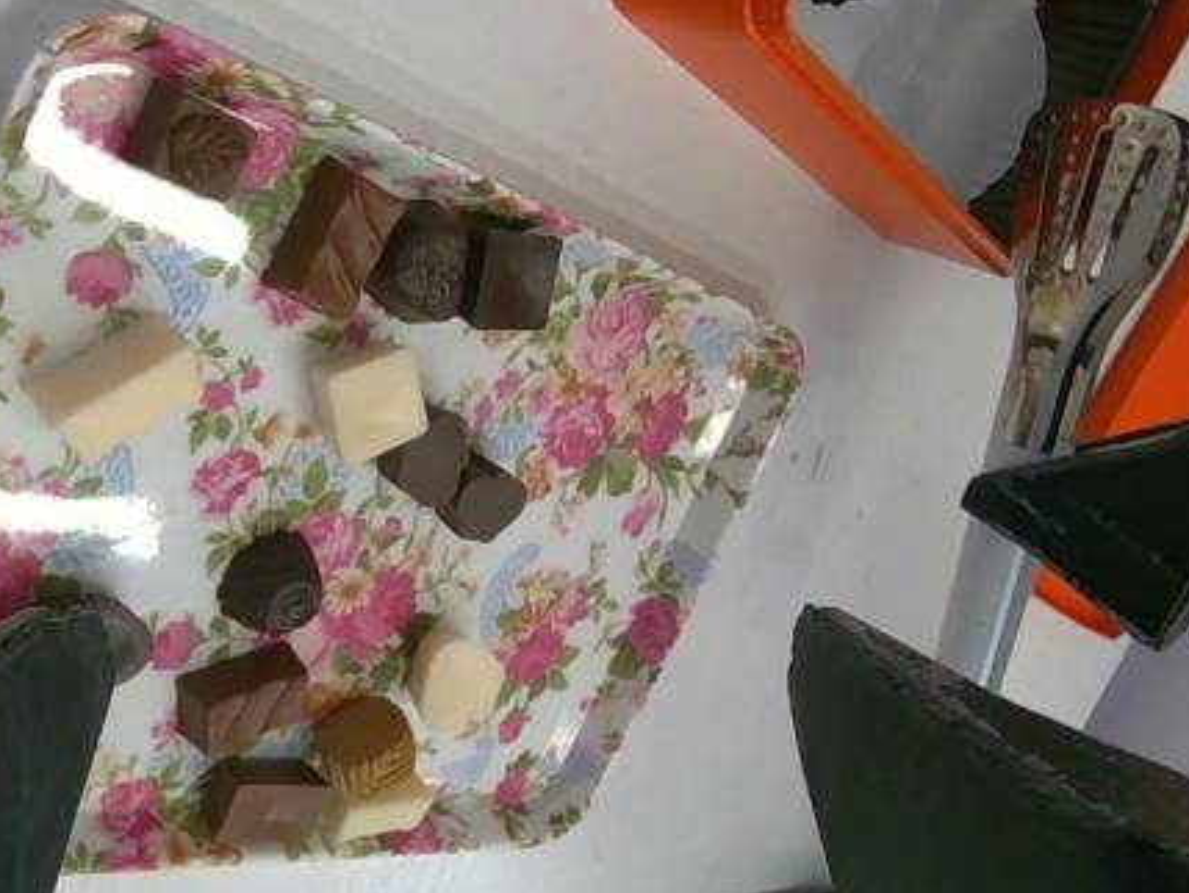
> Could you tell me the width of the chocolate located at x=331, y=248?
Around 24 millimeters.
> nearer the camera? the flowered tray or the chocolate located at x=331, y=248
The chocolate.
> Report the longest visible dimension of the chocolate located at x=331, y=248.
Around 33 millimeters.
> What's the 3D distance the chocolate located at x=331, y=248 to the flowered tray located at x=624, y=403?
Around 143 millimeters.
